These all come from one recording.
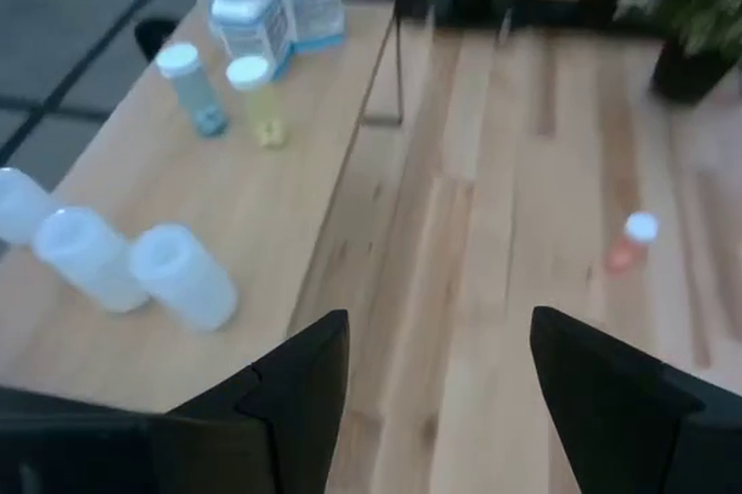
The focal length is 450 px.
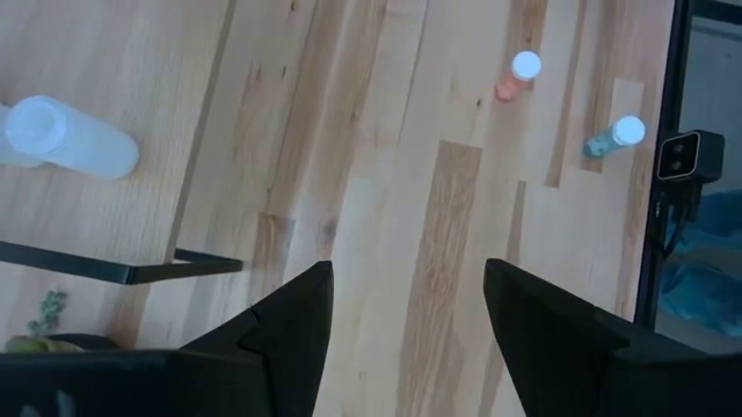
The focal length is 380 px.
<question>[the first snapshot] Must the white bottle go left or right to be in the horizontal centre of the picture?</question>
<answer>right</answer>
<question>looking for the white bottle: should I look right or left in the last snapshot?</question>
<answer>left</answer>
